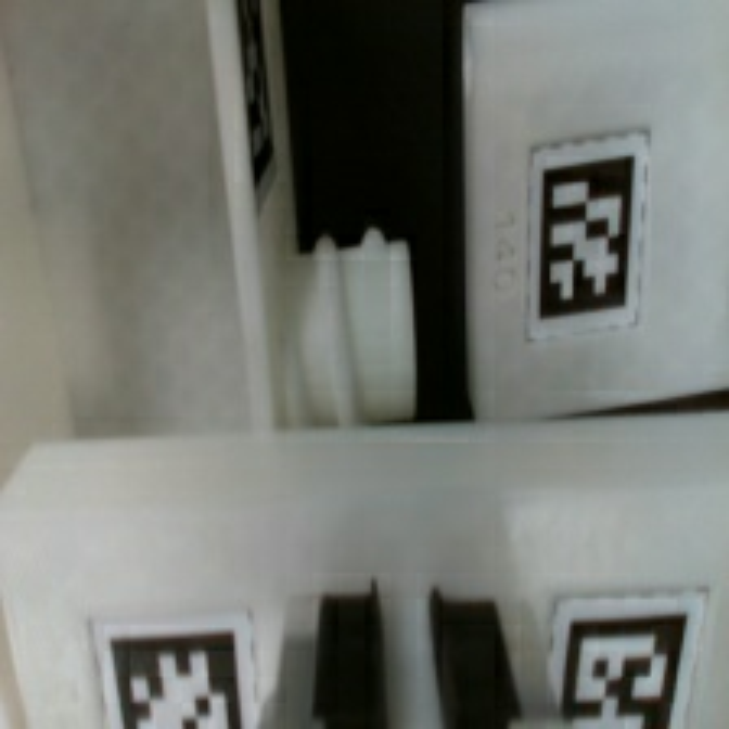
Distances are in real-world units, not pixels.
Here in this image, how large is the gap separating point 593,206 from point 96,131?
0.12 meters

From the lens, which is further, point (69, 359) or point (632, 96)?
point (69, 359)

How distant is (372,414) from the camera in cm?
9.7

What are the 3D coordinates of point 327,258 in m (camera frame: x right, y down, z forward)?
(-0.008, -0.010, 0.095)

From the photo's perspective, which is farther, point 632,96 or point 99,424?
point 99,424

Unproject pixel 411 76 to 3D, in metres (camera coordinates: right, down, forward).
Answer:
(0.010, -0.037, 0.120)

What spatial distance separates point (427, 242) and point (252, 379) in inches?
2.26

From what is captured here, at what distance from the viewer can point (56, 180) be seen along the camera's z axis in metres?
0.12

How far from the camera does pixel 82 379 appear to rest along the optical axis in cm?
13.3

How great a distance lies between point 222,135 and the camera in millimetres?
78

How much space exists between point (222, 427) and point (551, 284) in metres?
0.09

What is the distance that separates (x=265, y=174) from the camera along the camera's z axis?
0.09 m

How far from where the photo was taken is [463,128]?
0.12 m

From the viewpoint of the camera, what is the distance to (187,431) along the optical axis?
138 millimetres

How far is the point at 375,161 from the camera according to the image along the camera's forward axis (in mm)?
124

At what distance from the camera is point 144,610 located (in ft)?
0.24

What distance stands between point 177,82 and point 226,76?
1.95 inches

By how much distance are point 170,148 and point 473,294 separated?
0.242 ft

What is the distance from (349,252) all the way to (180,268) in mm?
52

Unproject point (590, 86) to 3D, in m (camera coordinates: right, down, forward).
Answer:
(0.047, -0.033, 0.111)
